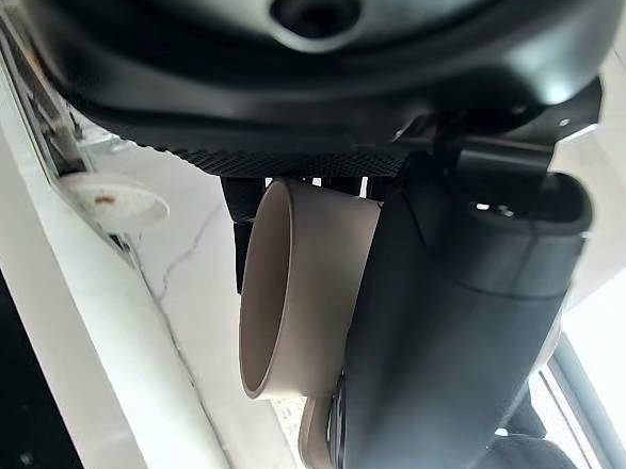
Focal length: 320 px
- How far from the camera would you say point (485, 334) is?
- 0.063 m
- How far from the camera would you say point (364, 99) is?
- 0.052 m
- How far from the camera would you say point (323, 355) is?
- 0.100 m
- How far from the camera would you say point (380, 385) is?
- 0.078 m
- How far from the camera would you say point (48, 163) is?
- 0.392 m
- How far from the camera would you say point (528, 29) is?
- 0.041 m
